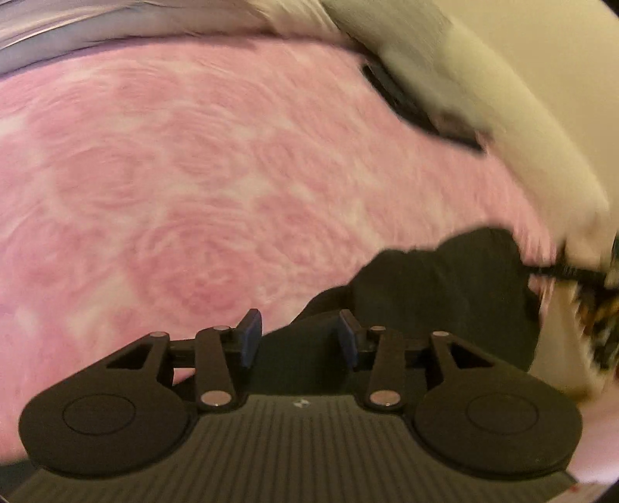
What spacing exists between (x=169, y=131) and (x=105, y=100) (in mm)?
116

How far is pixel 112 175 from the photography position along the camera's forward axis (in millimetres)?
239

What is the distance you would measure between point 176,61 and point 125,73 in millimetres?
88

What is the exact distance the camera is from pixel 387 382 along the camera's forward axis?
0.222 ft

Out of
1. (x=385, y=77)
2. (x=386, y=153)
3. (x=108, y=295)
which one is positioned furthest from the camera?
(x=385, y=77)

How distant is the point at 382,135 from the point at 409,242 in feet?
0.76

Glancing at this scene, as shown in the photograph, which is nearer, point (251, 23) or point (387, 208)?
point (387, 208)

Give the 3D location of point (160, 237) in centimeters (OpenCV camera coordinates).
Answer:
(-12.2, -1.0, 23.3)

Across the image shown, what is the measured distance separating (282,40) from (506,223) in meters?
0.65

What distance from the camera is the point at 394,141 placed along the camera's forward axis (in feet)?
1.58

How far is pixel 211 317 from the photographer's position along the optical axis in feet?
0.70

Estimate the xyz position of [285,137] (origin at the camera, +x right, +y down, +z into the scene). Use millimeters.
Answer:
(-21, -146, 365)

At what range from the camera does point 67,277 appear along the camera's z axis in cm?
17.7

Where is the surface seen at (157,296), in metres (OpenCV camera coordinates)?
(-0.112, 0.037, 0.205)

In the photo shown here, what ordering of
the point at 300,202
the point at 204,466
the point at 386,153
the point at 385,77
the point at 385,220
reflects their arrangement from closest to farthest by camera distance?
the point at 204,466 < the point at 300,202 < the point at 385,220 < the point at 386,153 < the point at 385,77

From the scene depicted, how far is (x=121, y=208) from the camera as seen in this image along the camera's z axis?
0.23 meters

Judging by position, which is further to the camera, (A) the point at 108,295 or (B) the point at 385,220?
(B) the point at 385,220

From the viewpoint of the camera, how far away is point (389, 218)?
0.36 metres

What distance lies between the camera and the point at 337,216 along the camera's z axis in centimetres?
32.7

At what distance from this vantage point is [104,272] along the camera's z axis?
0.20m

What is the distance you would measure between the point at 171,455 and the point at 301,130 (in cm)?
40.2

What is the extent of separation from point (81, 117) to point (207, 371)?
355 millimetres

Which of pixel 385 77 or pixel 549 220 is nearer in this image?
pixel 385 77
